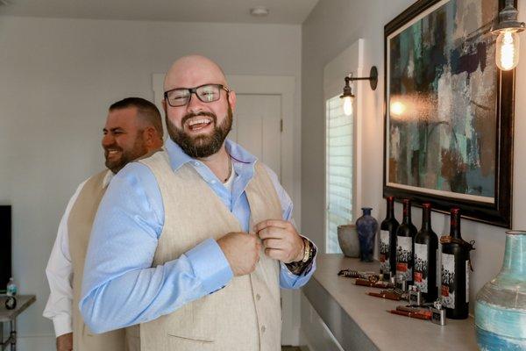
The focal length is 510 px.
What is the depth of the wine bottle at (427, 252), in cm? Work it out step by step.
Opposite edges: (426, 202), (425, 303)
True size ≈ 32.5 cm
Size in pixels = √((426 − 425)² + (303 − 202)²) = 101 px
Depth = focal length × true size / size in pixels = 510 × 32.5 / 101 = 164.1 cm
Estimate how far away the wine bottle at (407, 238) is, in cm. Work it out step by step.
Opposite edges: (409, 199), (401, 287)
True size ≈ 31.1 cm
Size in pixels = √((409 − 401)² + (287 − 199)²) = 88 px
Depth = focal length × true size / size in pixels = 510 × 31.1 / 88 = 180.2 cm
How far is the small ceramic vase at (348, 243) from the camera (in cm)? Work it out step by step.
Opposite edges: (346, 224), (350, 257)
True size ≈ 15.7 cm
Size in pixels = √((350 − 346)² + (257 − 224)²) = 33 px
Depth = focal length × true size / size in pixels = 510 × 15.7 / 33 = 242.6 cm
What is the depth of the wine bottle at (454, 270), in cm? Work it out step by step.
Opposite edges: (457, 207), (454, 319)
True size ≈ 32.0 cm
Size in pixels = √((457 − 454)² + (319 − 207)²) = 112 px
Depth = focal length × true size / size in pixels = 510 × 32.0 / 112 = 145.7 cm
